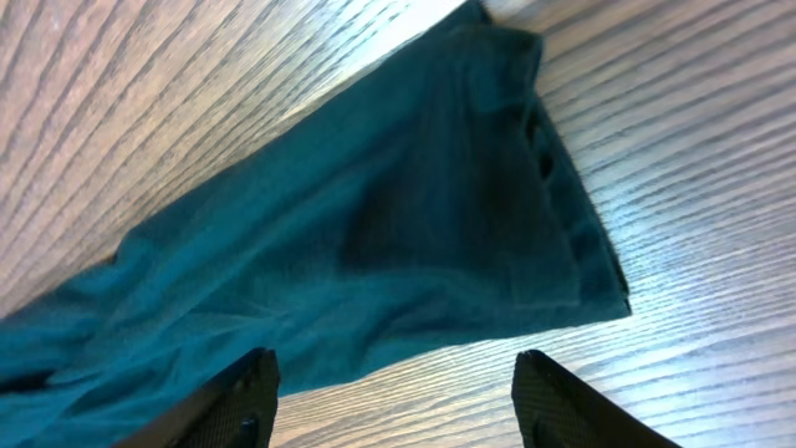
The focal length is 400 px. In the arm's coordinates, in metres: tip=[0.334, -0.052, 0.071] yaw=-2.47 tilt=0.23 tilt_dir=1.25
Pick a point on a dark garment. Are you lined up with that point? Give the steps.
Dark garment: at (396, 238)
Going straight down, the gripper lands at: (429, 224)
Error right in the picture ≈ -0.012 m
Error up in the picture ≈ -0.007 m
Picture right, in the arm's axes = (cos(yaw), sin(yaw)) = (cos(-2.47), sin(-2.47)) = (-0.783, -0.622)
Picture up, in the arm's axes = (-sin(yaw), cos(yaw)) = (0.622, -0.783)
Move = error right × picture right + error up × picture up = -0.012 × (-0.783, -0.622) + (-0.007) × (0.622, -0.783) = (0.005, 0.013) m
Goal = tip + move = (0.334, -0.052) + (0.005, 0.013) = (0.339, -0.039) m
Distance to move = √(0.005² + 0.013²) = 0.014 m
Lined up (within 0.02 m)? 0.014 < 0.02, so yes
